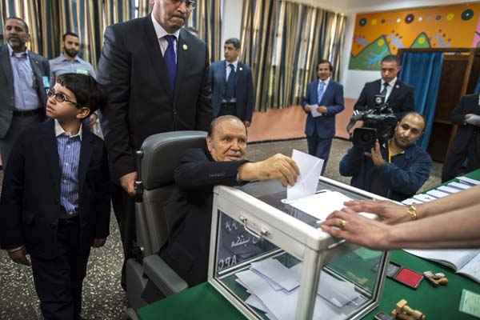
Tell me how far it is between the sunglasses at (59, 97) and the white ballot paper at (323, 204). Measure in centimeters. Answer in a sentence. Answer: The sunglasses at (59, 97) and the white ballot paper at (323, 204) are 122 centimetres apart.
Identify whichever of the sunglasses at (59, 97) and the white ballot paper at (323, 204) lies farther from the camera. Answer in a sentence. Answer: Out of the sunglasses at (59, 97) and the white ballot paper at (323, 204), the one further from the camera is the sunglasses.
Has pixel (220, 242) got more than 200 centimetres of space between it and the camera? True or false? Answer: false
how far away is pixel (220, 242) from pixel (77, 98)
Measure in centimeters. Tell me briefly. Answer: Straight-line distance, pixel (77, 98) to pixel (220, 242): 95 centimetres.
